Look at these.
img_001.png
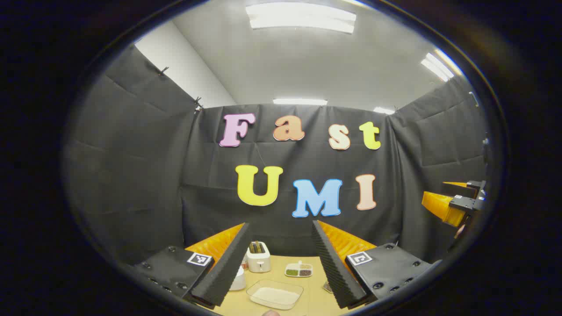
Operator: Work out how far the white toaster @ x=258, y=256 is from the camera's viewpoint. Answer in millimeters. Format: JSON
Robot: {"answer_mm": 600}
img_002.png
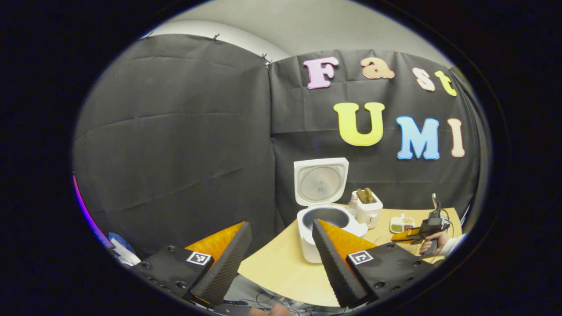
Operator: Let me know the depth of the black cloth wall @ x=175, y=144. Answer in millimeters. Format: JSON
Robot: {"answer_mm": 550}
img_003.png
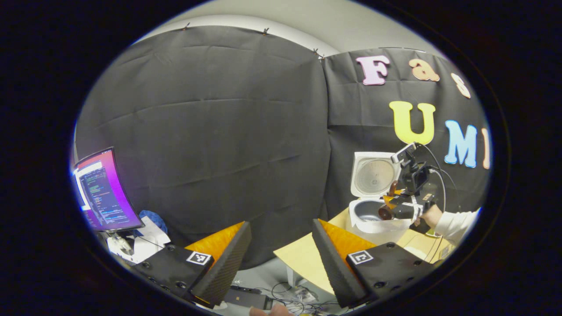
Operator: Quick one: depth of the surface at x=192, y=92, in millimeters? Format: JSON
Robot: {"answer_mm": 500}
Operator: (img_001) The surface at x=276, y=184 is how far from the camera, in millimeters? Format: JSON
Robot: {"answer_mm": 1010}
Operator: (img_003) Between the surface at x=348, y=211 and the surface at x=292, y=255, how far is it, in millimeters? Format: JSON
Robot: {"answer_mm": 349}
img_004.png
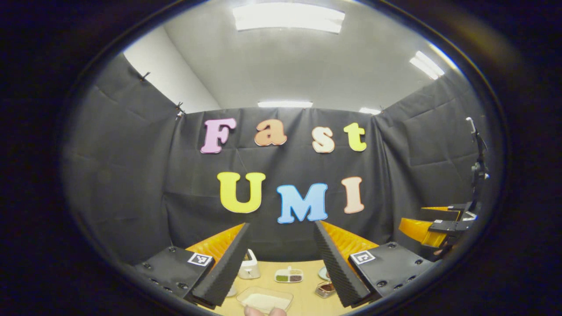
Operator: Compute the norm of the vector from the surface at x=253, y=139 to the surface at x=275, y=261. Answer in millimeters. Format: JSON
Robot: {"answer_mm": 1123}
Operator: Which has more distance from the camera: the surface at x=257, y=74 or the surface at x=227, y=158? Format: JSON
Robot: {"answer": "surface at x=257, y=74"}
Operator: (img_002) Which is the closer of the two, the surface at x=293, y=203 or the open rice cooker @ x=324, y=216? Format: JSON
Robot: {"answer": "open rice cooker @ x=324, y=216"}
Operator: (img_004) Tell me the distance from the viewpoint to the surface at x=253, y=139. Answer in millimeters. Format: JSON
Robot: {"answer_mm": 1083}
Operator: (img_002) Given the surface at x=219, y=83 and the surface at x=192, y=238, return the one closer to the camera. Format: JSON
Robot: {"answer": "surface at x=192, y=238"}
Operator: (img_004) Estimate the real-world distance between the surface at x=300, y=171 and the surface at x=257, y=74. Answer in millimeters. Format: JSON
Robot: {"answer_mm": 2265}
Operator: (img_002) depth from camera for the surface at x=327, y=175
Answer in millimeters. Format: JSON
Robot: {"answer_mm": 625}
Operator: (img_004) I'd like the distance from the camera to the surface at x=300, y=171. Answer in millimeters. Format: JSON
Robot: {"answer_mm": 971}
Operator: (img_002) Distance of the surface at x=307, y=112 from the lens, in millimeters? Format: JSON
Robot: {"answer_mm": 1014}
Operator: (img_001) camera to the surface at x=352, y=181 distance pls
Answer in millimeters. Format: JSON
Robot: {"answer_mm": 879}
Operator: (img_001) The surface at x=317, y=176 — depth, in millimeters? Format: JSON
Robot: {"answer_mm": 961}
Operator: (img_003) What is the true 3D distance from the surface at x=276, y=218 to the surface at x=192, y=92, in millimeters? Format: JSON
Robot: {"answer_mm": 1048}
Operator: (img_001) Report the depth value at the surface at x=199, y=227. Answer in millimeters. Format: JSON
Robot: {"answer_mm": 931}
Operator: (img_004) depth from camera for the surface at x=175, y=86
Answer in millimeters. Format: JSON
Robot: {"answer_mm": 1410}
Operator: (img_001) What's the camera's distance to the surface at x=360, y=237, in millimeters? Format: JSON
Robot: {"answer_mm": 708}
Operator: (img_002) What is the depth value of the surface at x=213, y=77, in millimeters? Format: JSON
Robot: {"answer_mm": 672}
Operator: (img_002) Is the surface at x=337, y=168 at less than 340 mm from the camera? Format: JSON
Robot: {"answer": false}
